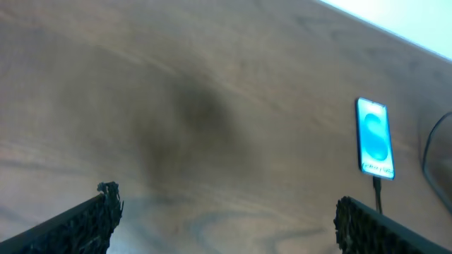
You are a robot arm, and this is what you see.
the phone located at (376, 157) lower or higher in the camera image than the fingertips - higher
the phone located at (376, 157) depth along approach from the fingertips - 292 millimetres
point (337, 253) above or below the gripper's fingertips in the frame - below
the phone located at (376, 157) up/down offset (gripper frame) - down: 169 millimetres
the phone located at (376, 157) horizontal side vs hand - right
